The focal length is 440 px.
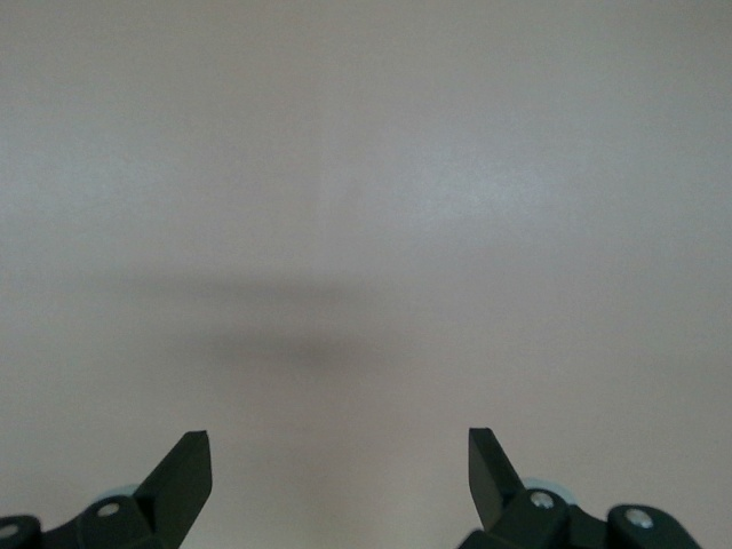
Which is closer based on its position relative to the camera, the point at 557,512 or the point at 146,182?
the point at 557,512

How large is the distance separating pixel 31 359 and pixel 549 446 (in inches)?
29.40

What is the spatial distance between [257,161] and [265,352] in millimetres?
259

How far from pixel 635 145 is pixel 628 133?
0.059 ft

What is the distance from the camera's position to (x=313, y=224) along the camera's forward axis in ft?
1.927

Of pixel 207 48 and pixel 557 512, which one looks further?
pixel 207 48

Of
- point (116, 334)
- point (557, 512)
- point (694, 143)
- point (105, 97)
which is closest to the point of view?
point (557, 512)

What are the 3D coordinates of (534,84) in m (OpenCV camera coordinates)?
(0.207, -0.240, 0.549)

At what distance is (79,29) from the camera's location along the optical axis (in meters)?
0.577

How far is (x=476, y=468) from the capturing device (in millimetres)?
142

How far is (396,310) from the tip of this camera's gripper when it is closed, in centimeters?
43.3

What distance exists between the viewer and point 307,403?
617 millimetres

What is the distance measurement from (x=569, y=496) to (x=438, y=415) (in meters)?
0.205

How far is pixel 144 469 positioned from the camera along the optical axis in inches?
25.32

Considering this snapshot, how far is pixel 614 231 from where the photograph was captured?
0.564m

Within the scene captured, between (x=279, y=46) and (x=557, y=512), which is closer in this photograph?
(x=557, y=512)

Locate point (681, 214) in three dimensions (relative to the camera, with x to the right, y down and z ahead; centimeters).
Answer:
(39.6, -7.8, 55.6)

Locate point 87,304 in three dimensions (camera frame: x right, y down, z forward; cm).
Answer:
(-39.8, 4.0, 62.1)

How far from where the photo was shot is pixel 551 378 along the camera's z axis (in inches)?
23.27

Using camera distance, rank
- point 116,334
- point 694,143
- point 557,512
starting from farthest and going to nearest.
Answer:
1. point 116,334
2. point 694,143
3. point 557,512

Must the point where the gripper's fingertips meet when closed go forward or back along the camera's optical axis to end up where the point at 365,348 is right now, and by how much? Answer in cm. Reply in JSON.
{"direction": "forward", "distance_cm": 43.9}

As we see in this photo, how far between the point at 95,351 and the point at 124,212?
20.6cm

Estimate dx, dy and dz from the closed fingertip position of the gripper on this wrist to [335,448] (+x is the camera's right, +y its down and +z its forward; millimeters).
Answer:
(-36, 184, 459)

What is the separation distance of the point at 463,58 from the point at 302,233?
0.302 metres

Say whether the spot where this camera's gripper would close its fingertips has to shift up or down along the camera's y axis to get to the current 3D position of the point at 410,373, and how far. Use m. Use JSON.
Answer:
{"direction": "down", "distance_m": 0.072}

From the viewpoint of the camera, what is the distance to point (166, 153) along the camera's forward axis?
589 mm

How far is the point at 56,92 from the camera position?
588mm
